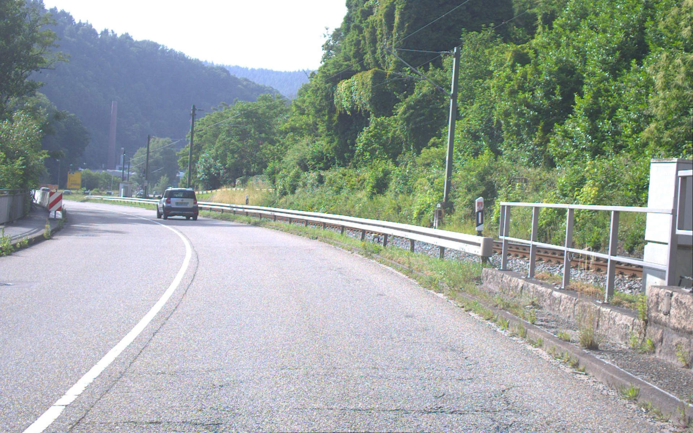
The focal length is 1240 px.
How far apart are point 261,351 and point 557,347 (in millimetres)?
2897

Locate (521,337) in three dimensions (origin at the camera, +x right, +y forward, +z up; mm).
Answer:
(1908, 13292, -1343)

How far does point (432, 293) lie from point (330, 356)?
7.73m

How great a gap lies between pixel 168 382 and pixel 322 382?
1251 mm

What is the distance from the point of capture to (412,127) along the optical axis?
220ft

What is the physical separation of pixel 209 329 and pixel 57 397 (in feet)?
15.9

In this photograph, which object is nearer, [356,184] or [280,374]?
[280,374]

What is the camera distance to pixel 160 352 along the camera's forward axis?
39.2 feet

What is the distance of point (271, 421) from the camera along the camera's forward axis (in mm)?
8359

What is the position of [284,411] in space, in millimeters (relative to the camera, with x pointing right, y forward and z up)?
(-420, 8631, -1386)

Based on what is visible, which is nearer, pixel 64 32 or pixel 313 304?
pixel 313 304

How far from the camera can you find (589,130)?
44181 millimetres

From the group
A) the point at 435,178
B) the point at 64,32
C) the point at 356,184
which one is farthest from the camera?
the point at 64,32

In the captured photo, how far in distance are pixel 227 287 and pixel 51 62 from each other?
49.9 m

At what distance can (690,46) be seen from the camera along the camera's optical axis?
1608 inches

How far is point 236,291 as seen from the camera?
19.4 metres

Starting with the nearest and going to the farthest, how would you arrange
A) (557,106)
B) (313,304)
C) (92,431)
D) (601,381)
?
(92,431) → (601,381) → (313,304) → (557,106)

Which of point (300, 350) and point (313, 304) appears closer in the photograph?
point (300, 350)

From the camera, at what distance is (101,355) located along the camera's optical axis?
11594 millimetres

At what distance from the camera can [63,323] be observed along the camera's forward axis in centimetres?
1439

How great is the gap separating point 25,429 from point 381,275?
51.6 ft

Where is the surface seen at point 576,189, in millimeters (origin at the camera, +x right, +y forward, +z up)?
(7278, 38772, 706)

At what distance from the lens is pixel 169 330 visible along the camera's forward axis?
1386cm
